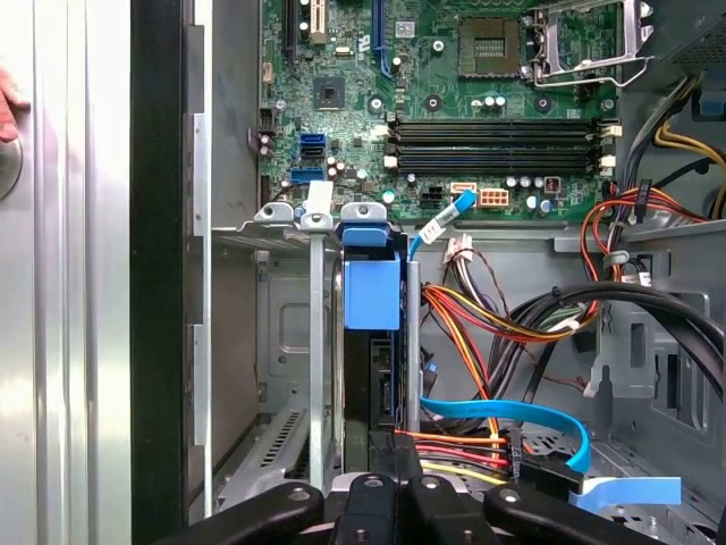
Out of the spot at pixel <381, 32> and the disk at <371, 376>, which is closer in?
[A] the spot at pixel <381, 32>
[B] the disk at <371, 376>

B

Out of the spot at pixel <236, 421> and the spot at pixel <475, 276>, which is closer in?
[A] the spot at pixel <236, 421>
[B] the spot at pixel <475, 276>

A

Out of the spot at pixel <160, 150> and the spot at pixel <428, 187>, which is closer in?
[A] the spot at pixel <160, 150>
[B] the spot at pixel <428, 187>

A

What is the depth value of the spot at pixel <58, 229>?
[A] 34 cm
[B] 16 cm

A

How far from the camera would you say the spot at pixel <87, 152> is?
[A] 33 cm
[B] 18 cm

A

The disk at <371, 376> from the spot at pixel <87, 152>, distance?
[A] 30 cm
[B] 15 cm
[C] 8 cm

A

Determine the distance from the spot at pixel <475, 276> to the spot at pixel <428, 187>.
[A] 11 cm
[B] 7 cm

B

